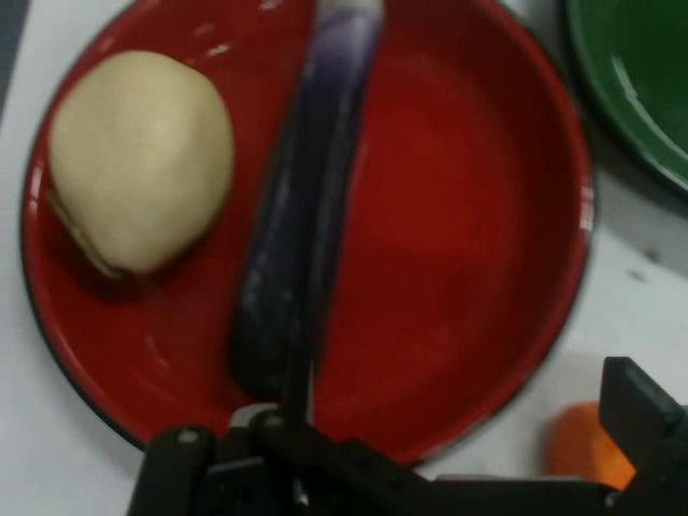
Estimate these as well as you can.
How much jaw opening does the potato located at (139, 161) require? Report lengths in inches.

3.3 inches

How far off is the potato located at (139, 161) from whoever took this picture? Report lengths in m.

0.257 metres

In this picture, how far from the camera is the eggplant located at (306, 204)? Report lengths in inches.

10.5 inches

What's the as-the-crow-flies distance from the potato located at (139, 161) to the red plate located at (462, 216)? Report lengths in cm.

14.3 centimetres

